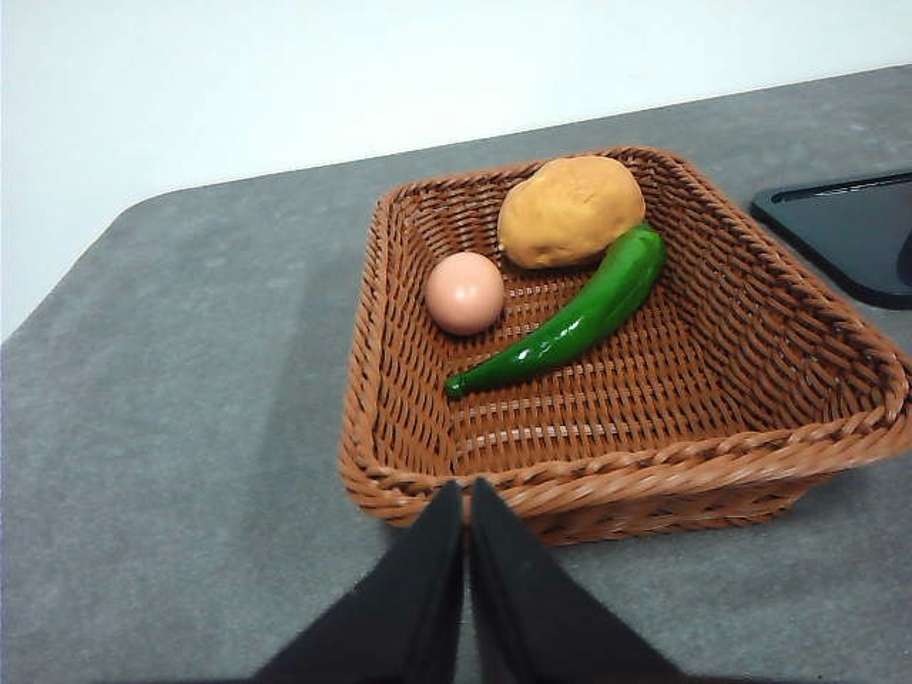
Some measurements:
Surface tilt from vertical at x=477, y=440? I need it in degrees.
87

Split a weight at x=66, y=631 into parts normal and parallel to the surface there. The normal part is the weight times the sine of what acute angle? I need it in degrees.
90

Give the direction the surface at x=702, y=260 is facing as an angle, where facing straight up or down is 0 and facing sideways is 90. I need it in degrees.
67

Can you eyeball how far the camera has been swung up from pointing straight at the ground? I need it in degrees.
57

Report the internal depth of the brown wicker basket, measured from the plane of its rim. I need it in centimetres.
5.4

